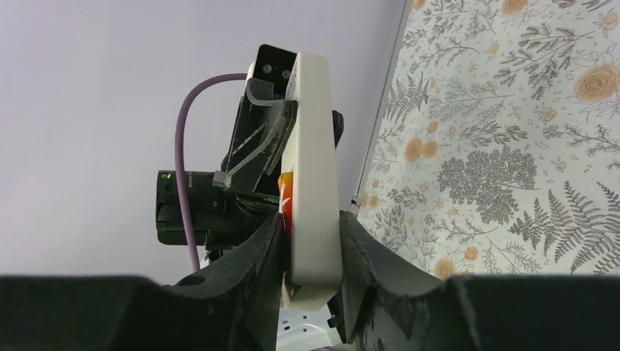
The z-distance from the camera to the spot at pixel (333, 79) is 29.6 in.
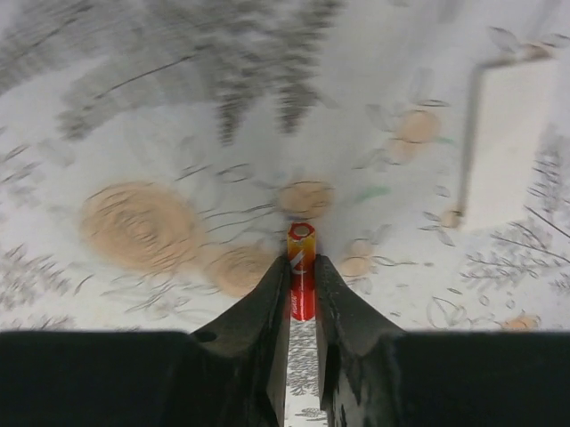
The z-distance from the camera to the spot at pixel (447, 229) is 5.8 in.
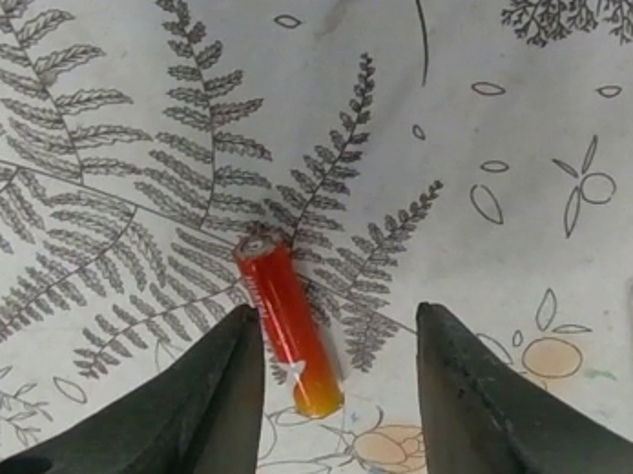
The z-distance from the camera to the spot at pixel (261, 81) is 5.6 in.
